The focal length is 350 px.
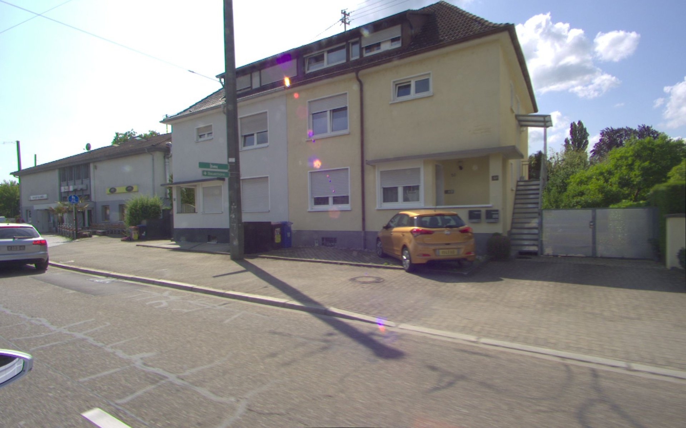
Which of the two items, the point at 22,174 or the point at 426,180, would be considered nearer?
the point at 426,180

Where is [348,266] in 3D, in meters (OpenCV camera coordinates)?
(0.14, 1.22, 9.74)

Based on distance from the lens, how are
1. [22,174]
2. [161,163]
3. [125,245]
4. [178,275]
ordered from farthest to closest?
[22,174]
[161,163]
[125,245]
[178,275]

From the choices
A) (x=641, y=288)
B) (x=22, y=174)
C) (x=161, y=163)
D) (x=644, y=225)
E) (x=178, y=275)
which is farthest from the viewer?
(x=22, y=174)

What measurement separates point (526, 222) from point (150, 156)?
28.4 metres

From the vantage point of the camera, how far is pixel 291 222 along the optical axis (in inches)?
582

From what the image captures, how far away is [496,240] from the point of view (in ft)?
34.4

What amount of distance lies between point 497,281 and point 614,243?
569 cm

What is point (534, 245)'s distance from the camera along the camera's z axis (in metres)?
11.9

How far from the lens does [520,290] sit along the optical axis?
22.9ft

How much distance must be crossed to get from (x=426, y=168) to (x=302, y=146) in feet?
18.5

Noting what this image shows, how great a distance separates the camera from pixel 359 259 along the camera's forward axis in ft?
35.7

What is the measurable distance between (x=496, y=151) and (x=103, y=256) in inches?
569

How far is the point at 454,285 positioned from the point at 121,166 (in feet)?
109

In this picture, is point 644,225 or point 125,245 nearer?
point 644,225

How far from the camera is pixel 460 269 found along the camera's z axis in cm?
876

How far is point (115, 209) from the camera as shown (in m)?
32.1

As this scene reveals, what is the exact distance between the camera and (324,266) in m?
9.93

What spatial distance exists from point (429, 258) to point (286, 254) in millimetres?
5911

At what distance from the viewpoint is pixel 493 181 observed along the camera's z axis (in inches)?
434

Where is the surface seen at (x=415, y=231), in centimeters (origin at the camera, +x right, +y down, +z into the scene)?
(175, 26, 848)

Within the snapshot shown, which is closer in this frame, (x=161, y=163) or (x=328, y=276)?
(x=328, y=276)

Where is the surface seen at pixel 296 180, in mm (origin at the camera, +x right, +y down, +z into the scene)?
(-2071, -1681, 15325)
